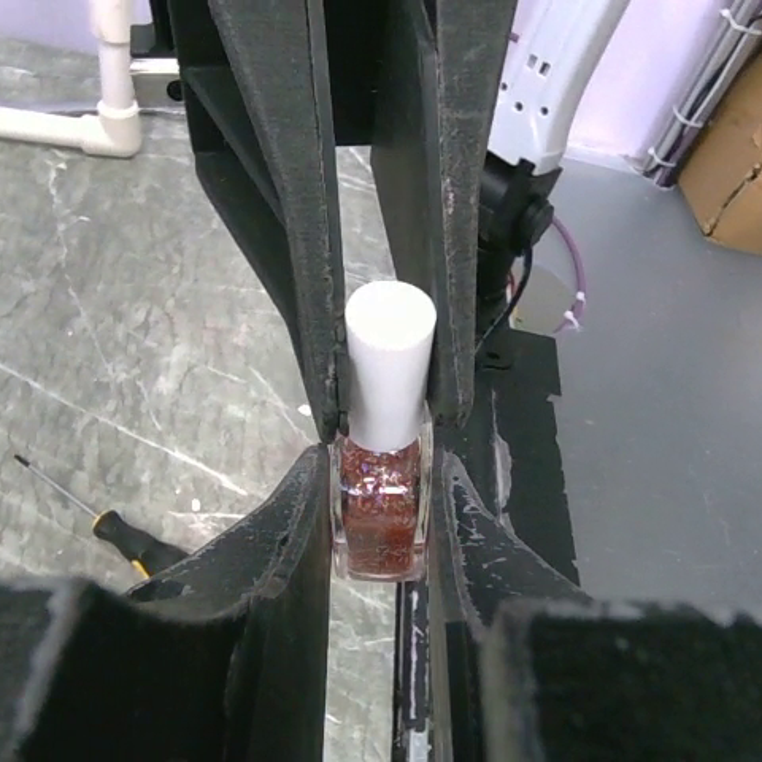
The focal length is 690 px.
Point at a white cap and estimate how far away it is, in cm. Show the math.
Location: (388, 310)
Endpoints: (353, 366), (427, 366)
Apparent size = 427 - 353 = 74 px
Real size: about 1.3 cm
Distance = focal length * real size / apparent size = 690 * 1.3 / 74 = 12.1 cm
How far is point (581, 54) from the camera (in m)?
0.445
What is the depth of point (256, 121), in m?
0.107
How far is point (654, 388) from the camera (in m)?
0.600
